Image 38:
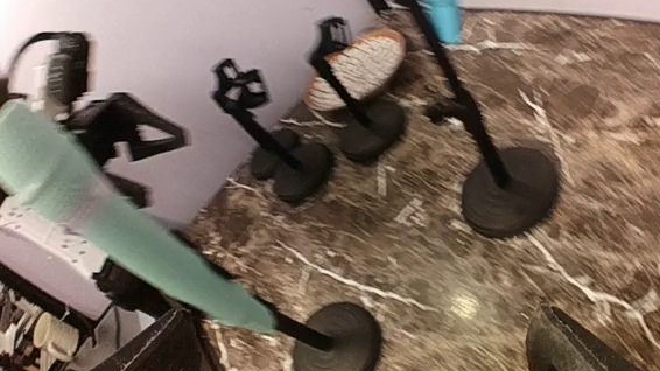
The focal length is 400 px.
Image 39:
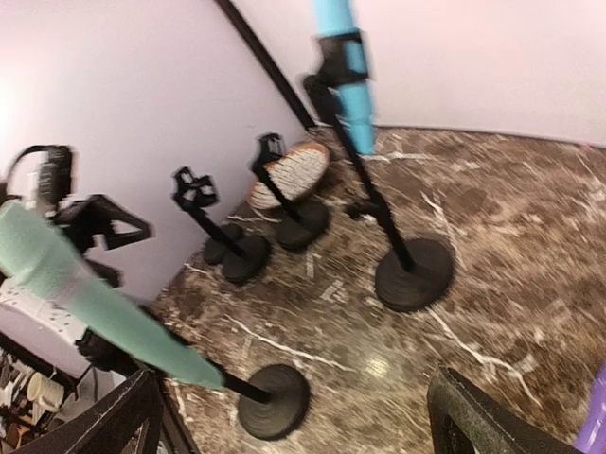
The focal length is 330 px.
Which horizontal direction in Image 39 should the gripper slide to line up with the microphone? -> left
